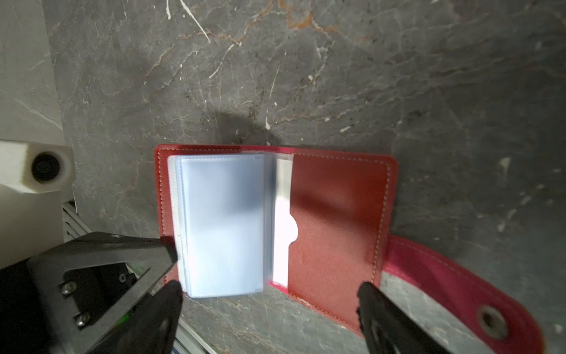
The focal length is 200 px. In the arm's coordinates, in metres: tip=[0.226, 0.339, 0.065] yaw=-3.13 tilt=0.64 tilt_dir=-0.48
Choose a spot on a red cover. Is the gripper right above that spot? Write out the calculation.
Red cover: at (342, 185)
Spot straight below the gripper: (306, 246)
Offset right in the image ≈ 0.020 m
Offset up in the image ≈ 0.042 m
Image right, in the arm's axes = (cos(yaw), sin(yaw)) = (cos(-3.13), sin(-3.13)) = (-1.000, -0.012)
Image up, in the arm's axes = (-sin(yaw), cos(yaw)) = (0.012, -1.000)
Move = offset right × image right + offset up × image up = 0.020 × (-1.000, -0.012) + 0.042 × (0.012, -1.000) = (-0.019, -0.042) m
Target = tip + move = (0.226, 0.339) + (-0.019, -0.042) = (0.207, 0.297) m
Distance to move = √((-0.019)² + (-0.042)²) = 0.046 m
Lined up (within 0.02 m)? 0.046 ≥ 0.02, so no
